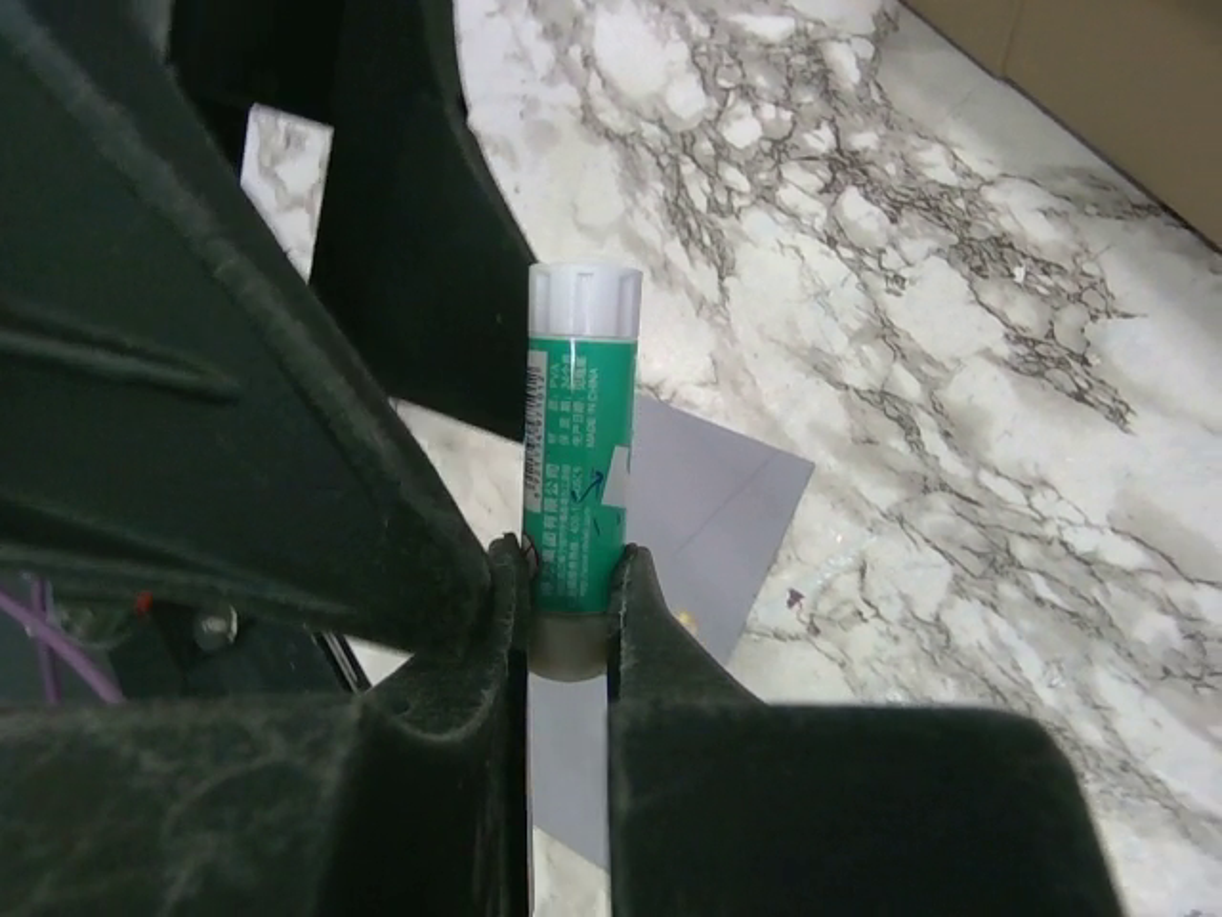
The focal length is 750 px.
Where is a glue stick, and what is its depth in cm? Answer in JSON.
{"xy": [583, 304], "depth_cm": 12.3}
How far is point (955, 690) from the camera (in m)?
0.33
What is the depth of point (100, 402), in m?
0.07
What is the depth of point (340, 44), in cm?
15.1
